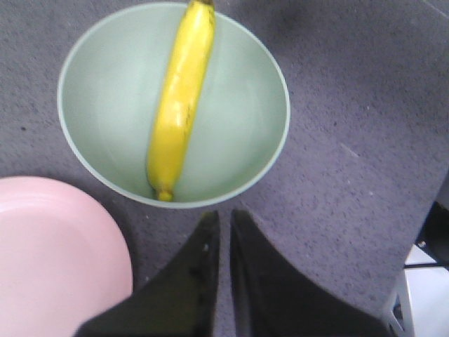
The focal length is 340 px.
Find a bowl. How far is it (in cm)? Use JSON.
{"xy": [106, 92], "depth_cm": 33.8}
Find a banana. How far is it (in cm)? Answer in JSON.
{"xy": [181, 98], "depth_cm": 33.0}
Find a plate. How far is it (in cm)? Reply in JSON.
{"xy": [49, 260], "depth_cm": 30.7}
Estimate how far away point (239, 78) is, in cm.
36.5
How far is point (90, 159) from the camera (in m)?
0.271
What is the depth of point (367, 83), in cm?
46.6
